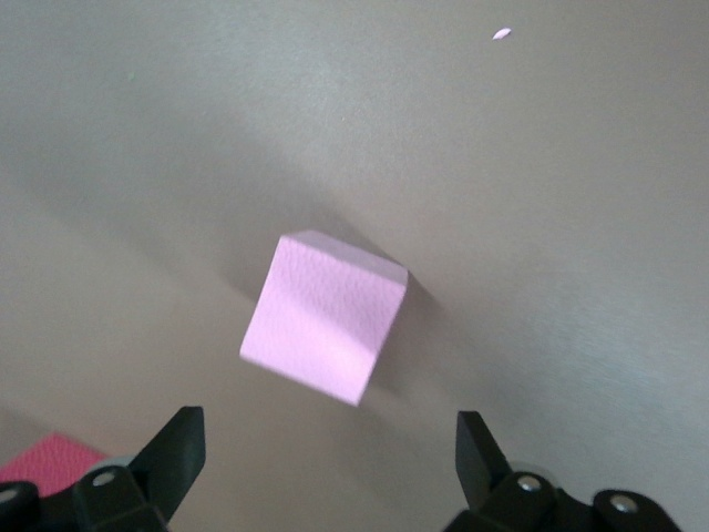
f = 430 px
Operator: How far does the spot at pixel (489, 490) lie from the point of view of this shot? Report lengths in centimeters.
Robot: Its depth is about 11.3 cm.
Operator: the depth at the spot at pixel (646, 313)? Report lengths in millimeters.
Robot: That's 238 mm.
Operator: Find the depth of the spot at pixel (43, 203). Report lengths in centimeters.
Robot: 26.7 cm, roughly.
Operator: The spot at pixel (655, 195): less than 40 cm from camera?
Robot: yes
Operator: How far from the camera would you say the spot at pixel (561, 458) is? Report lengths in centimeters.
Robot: Approximately 25.6 cm.
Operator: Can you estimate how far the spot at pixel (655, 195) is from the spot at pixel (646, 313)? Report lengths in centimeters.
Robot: roughly 6.5 cm
